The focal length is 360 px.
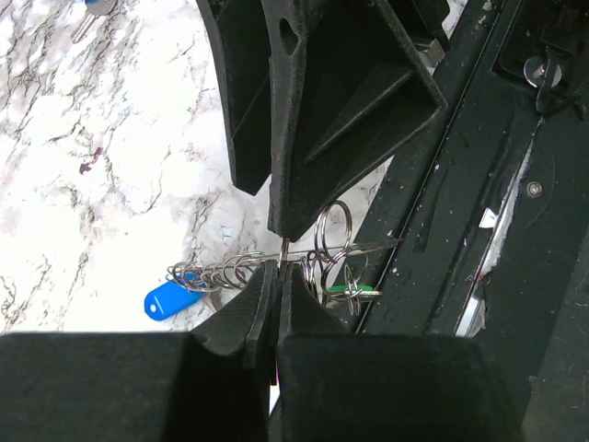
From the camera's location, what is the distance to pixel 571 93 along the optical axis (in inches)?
11.16

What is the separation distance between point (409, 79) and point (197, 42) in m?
0.23

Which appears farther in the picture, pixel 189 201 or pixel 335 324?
pixel 189 201

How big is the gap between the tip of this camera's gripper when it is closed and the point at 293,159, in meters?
0.05

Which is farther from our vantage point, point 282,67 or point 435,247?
point 435,247

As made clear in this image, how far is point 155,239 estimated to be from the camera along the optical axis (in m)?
0.27

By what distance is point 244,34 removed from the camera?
5.81 inches

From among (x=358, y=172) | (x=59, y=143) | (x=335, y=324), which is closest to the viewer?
(x=335, y=324)

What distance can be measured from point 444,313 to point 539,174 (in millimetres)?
132

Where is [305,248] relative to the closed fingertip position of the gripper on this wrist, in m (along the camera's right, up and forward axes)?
(0.012, 0.002, 0.117)

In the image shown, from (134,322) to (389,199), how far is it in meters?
0.21

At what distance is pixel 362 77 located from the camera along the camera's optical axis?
12.6cm

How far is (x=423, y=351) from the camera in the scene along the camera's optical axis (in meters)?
0.03

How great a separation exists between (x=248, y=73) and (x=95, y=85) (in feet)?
0.66

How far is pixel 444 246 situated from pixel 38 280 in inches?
11.81

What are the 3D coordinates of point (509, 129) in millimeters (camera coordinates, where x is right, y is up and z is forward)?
(169, 77, 285)

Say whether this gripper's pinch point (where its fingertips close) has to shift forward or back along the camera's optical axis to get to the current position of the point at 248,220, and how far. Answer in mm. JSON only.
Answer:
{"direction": "forward", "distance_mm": 120}

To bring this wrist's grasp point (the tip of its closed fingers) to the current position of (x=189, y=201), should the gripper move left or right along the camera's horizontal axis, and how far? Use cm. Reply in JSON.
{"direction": "left", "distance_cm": 7.5}

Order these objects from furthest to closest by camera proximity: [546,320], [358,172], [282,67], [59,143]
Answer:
[59,143] > [546,320] > [358,172] > [282,67]

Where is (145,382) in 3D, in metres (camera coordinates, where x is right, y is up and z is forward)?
(-0.013, -0.014, 0.031)

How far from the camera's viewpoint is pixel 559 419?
0.24 m

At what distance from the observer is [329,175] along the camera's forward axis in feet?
0.47

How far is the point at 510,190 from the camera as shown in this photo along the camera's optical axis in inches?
10.84

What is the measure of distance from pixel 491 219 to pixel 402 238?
7.1 cm

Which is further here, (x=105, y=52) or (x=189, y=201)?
(x=105, y=52)

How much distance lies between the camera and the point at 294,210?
0.470ft

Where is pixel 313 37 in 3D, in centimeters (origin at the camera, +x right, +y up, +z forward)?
(0.5, 5.8, 11.0)
